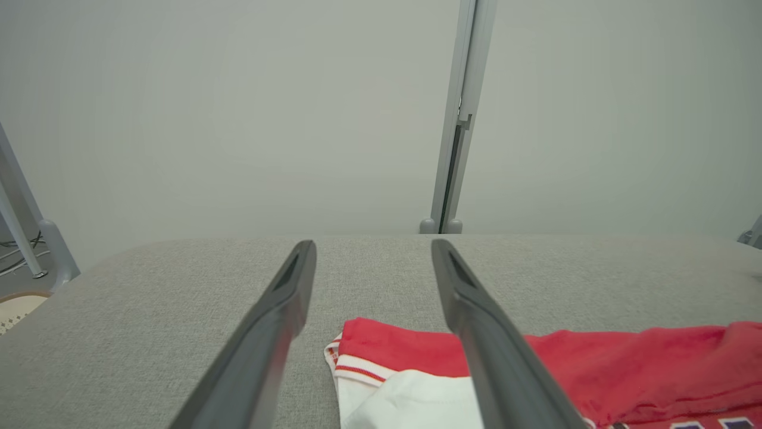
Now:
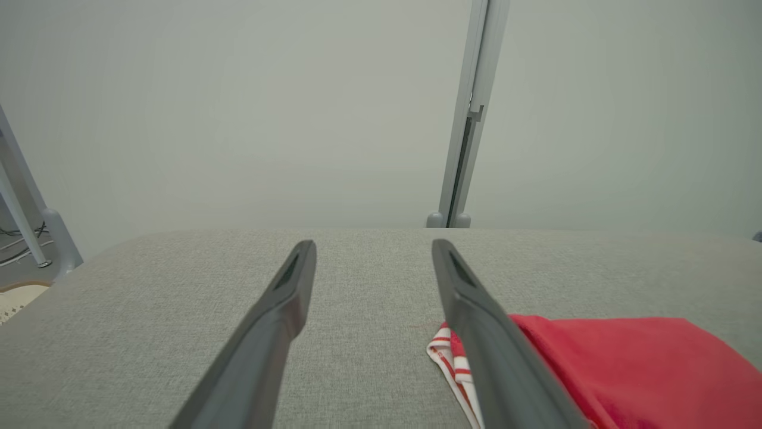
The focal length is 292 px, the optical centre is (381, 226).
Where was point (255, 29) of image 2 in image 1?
[249, 43]
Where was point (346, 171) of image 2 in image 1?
[340, 179]
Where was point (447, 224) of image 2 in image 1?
[440, 230]
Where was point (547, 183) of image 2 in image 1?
[536, 189]
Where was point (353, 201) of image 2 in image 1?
[347, 208]
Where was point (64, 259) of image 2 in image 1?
[61, 270]
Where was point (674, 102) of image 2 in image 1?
[656, 108]
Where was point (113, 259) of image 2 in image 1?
[112, 269]
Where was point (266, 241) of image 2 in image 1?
[261, 249]
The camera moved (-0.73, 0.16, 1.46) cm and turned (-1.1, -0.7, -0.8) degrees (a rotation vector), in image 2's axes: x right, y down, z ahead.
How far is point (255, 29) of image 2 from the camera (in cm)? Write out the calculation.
In image 1: (249, 43)
Lens distortion: small
Without the rotation = (249, 43) rotated by (1.1, 0.7, 0.8) degrees = (254, 34)
Shift in y = 34 − 29 = 5 px, too small to triangulate
Estimated depth ≈ 55.4 cm
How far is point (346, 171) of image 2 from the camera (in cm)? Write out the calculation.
In image 1: (340, 179)
Lens distortion: small
Without the rotation = (340, 179) rotated by (1.1, 0.7, 0.8) degrees = (344, 173)
Shift in x = 344 − 346 = -2 px, too small to triangulate
Estimated depth ≈ 70.1 cm
